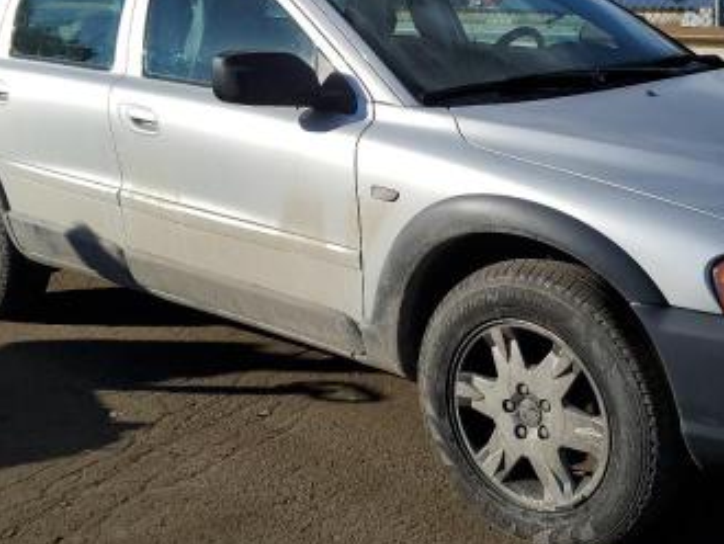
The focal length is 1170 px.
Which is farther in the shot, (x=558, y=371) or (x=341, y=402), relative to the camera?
(x=341, y=402)

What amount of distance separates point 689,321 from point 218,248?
1.81 metres

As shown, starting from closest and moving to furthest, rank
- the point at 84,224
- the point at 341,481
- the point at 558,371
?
the point at 558,371
the point at 341,481
the point at 84,224

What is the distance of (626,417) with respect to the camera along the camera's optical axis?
9.50 feet

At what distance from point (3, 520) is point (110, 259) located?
1275 mm

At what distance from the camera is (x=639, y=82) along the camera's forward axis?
3769 mm

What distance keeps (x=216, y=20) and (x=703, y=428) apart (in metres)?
2.27

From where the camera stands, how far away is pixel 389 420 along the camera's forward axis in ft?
13.5

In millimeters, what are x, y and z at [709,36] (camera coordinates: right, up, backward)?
(2298, 1555, -7511)

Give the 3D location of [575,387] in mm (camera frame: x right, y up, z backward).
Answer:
(566, -304, -3091)

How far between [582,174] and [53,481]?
1965 mm

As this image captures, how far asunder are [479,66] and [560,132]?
638 millimetres

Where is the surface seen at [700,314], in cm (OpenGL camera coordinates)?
(80, -10, -274)

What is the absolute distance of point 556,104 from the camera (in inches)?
136

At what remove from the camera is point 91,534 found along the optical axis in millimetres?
3481

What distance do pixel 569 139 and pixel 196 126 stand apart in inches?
55.9

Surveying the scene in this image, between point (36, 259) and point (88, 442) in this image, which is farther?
point (36, 259)

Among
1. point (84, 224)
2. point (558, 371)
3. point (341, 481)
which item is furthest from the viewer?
point (84, 224)

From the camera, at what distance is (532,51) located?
3.95 meters

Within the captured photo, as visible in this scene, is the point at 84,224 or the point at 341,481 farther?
the point at 84,224

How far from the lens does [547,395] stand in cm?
310

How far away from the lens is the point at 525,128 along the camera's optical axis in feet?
10.7

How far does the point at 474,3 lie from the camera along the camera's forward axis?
4.16 meters
